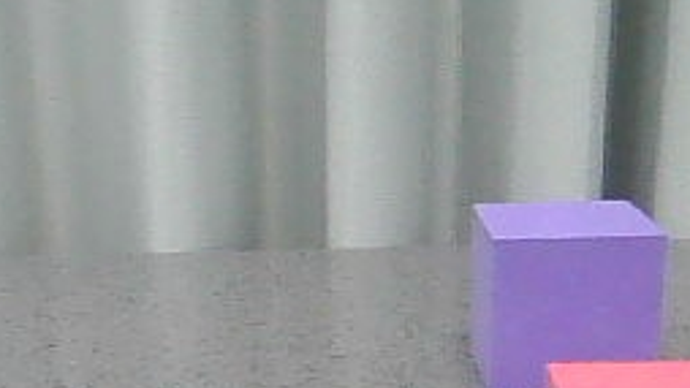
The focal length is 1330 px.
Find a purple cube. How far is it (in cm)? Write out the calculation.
Position in the image: (569, 269)
Opposite edges: (474, 298), (661, 298)
Size in pixels = 661 - 474 = 187 px
True size ≈ 6.6 cm
Distance = focal length * true size / size in pixels = 1330 * 6.6 / 187 = 46.9 cm
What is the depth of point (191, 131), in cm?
69.2
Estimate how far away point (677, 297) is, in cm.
60.4
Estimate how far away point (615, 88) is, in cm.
71.2
